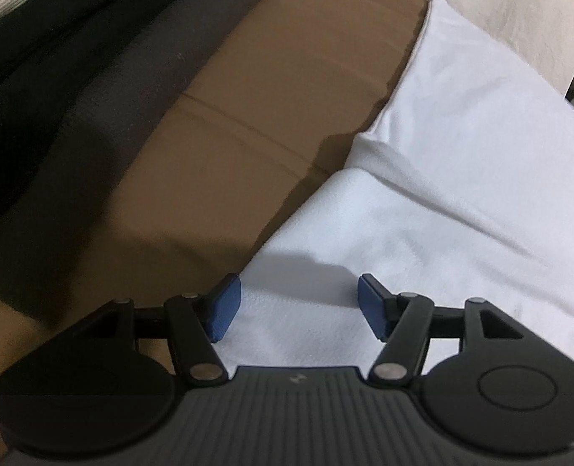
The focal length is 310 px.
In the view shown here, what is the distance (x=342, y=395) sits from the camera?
58 mm

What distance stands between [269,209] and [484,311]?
0.127m

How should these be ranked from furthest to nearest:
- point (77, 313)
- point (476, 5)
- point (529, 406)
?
point (476, 5), point (77, 313), point (529, 406)

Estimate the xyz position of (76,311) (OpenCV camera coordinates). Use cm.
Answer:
(-12.3, 4.6, 14.9)

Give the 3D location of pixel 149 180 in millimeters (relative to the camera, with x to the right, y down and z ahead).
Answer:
(-84, -31, 176)

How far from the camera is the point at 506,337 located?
0.248 feet

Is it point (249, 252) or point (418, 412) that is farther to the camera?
point (249, 252)

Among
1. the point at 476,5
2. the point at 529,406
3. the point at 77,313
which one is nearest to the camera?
the point at 529,406

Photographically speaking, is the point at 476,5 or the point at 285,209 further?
the point at 476,5

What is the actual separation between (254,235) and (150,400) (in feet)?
0.418

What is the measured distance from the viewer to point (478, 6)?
1.331 ft

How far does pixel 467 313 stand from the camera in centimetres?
8.7

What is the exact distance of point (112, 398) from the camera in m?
0.051

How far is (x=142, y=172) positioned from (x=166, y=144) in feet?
0.077

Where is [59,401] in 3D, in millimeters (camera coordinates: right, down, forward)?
(-48, 36, 46)

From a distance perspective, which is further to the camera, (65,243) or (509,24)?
(509,24)

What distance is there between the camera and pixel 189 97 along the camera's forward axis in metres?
0.195

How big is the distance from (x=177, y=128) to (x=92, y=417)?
0.181 metres

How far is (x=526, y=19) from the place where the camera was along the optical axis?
1.266ft

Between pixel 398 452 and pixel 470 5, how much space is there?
0.691 m

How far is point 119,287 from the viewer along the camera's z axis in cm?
15.6

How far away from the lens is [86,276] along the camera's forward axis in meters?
0.155

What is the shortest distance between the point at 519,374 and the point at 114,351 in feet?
0.318
